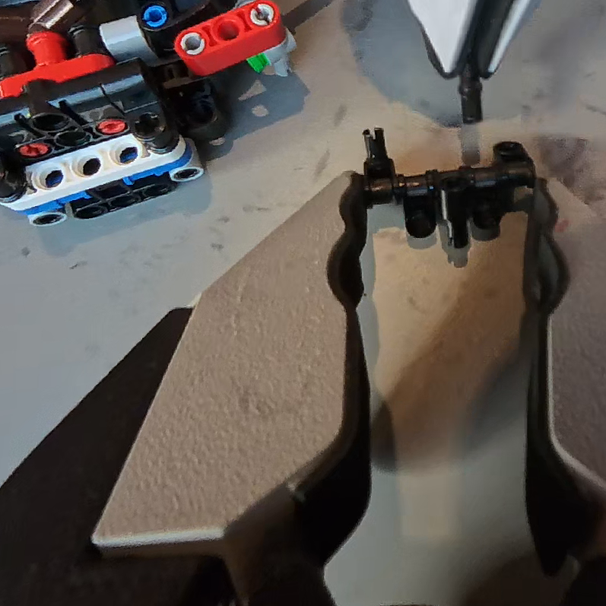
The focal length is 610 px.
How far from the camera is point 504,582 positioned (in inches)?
5.34

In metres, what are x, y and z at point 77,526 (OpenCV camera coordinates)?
(-0.022, 0.023, 0.075)

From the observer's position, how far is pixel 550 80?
150 millimetres

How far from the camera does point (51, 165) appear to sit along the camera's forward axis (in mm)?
148

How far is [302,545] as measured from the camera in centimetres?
7.5

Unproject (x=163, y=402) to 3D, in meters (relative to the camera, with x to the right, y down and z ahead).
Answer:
(-0.016, 0.012, 0.086)

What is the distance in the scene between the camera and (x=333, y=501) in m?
0.075

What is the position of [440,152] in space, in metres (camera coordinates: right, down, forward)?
(0.037, -0.040, 0.152)

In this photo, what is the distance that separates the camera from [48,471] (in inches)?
3.20

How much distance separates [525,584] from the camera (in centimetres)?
13.5

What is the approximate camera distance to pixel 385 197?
14.1cm

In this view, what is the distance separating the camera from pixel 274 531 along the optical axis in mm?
71
